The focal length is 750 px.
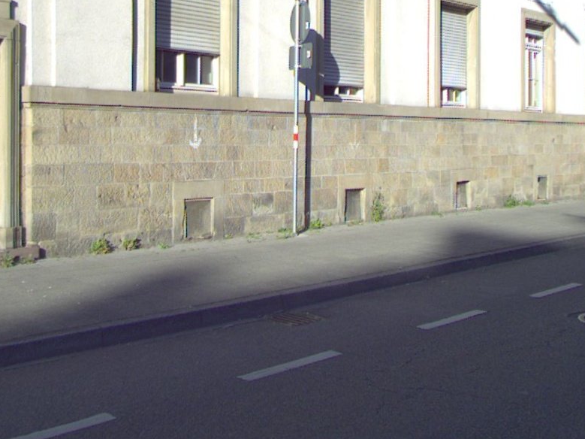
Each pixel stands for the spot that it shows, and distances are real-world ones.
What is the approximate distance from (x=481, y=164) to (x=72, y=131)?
8919 mm

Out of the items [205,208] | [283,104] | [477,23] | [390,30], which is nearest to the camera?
[205,208]

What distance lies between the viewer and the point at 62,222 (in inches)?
328

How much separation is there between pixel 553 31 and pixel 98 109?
39.6ft

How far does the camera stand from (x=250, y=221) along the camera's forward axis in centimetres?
1047

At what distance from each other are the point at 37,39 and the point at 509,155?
1047 centimetres

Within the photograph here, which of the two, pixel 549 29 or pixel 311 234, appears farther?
pixel 549 29

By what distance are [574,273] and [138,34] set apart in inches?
226

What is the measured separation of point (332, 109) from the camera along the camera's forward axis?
1148cm

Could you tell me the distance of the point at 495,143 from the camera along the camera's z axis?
49.6ft

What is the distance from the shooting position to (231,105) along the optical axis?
9951mm

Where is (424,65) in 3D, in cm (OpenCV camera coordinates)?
(231, -262, 1328)

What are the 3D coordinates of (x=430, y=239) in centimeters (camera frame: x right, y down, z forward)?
(185, 24, 1048)

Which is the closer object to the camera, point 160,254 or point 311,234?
point 160,254

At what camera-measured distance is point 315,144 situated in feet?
37.1

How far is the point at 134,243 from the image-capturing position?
29.5ft

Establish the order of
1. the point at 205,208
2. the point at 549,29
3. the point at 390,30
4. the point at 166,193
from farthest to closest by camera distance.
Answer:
1. the point at 549,29
2. the point at 390,30
3. the point at 205,208
4. the point at 166,193

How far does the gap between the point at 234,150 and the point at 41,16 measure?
3.22m

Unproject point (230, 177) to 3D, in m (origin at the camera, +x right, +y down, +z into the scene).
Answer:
(-0.85, -0.55, 10.13)

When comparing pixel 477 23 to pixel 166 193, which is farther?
pixel 477 23

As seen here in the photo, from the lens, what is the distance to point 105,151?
8.66 m

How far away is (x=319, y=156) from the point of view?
11388 millimetres

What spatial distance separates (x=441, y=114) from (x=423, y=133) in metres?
0.59
